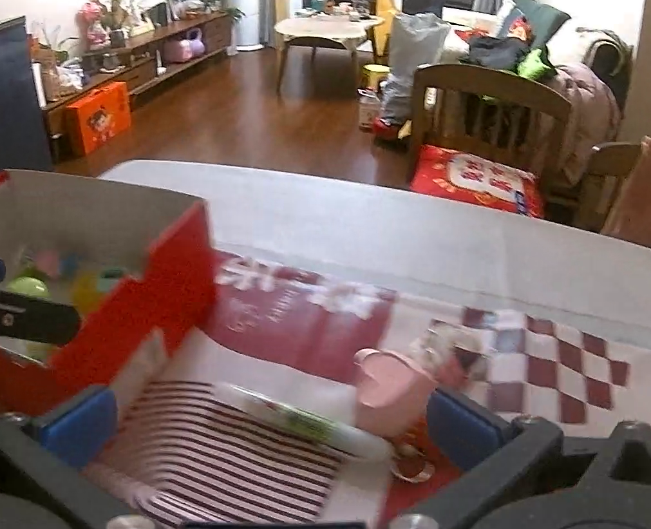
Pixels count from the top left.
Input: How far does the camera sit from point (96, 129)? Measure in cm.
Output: Around 245.9 cm.
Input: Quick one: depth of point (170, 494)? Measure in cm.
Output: Around 28.6 cm.
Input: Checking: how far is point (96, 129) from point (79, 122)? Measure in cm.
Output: Around 15.9 cm.
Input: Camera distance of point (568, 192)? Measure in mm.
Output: Around 1837 mm.
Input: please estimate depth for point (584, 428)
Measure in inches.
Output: Around 13.2 in.
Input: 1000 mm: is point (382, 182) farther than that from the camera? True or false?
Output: True.
